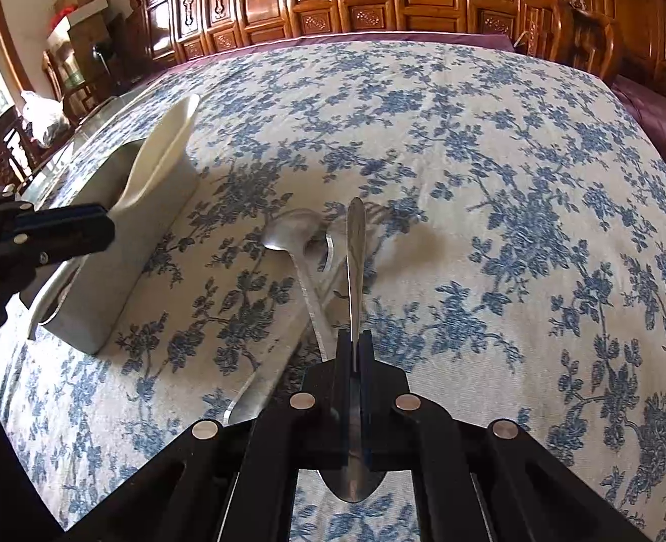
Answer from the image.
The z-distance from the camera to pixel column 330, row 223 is 21.0 centimetres.
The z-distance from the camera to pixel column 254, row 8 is 97.4 centimetres.
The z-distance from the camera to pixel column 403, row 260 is 18.9 centimetres.
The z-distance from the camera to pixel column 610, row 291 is 14.4 centimetres.
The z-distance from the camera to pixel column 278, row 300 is 18.9 centimetres.
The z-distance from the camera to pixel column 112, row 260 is 19.5 centimetres.
